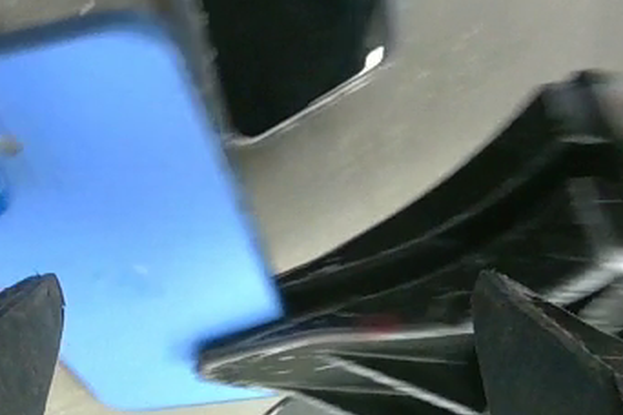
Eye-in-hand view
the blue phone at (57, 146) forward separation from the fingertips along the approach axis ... 0.020 meters
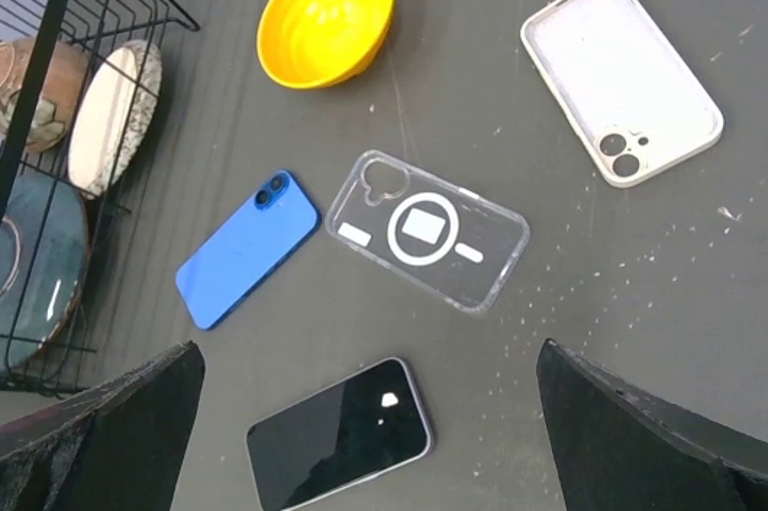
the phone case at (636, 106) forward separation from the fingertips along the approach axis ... 0.244 meters
